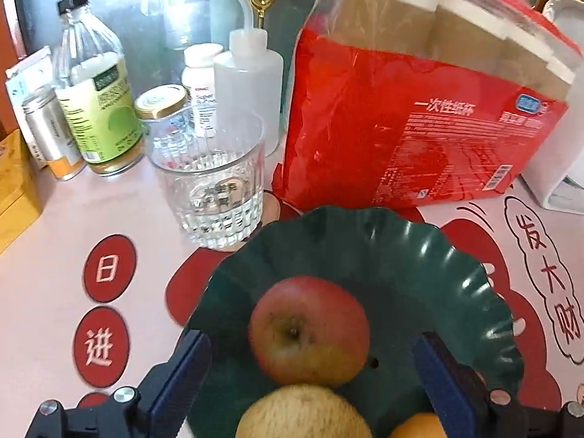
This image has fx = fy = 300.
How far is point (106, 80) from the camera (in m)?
0.17
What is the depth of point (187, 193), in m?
0.17
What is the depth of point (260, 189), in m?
0.21
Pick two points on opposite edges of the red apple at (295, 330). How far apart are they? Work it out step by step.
True size ≈ 6.3 cm
Edge pixels: (248, 329), (369, 333)
Size in the image = √((369 - 248)² + (333 - 329)²) = 121 px
